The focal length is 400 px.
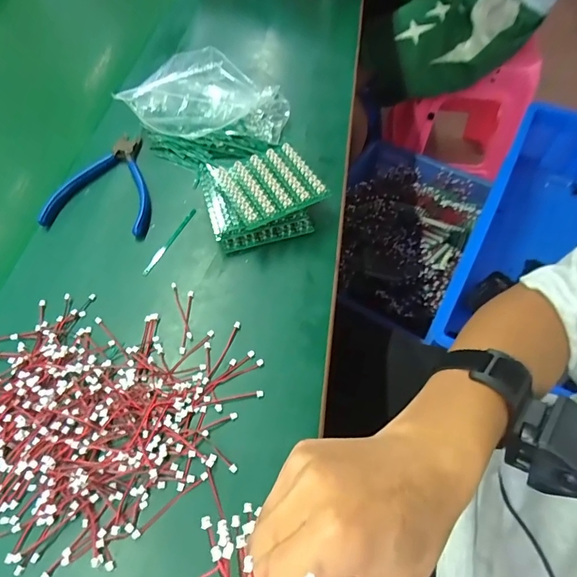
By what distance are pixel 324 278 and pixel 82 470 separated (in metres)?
0.237

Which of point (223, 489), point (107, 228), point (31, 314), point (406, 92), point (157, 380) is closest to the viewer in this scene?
point (223, 489)

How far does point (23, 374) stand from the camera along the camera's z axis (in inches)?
12.16

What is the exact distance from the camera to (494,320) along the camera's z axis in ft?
1.072

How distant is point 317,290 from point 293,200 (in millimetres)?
86

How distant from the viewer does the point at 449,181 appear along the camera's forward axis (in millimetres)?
1018

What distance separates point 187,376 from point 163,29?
522 mm

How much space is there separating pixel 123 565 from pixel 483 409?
0.244 metres

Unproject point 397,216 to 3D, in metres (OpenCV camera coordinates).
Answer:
(0.238, -0.157, 0.883)

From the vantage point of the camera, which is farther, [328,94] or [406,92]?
[406,92]

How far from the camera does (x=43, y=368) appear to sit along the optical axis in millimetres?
315

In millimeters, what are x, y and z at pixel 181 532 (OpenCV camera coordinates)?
(-70, 160, 264)

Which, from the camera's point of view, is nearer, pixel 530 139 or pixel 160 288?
pixel 160 288

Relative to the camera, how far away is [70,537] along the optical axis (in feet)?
0.855

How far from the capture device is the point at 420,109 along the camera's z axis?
45.87 inches

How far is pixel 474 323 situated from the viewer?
13.32 inches

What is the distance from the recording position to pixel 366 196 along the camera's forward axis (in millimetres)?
901

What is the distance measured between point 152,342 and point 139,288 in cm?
6.1

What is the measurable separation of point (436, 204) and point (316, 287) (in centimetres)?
67.3

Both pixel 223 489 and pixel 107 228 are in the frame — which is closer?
pixel 223 489

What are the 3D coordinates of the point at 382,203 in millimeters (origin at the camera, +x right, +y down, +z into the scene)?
(207, -188, 888)

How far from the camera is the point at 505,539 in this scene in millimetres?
356

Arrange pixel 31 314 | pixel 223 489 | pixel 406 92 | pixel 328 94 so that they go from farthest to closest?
pixel 406 92 → pixel 328 94 → pixel 31 314 → pixel 223 489
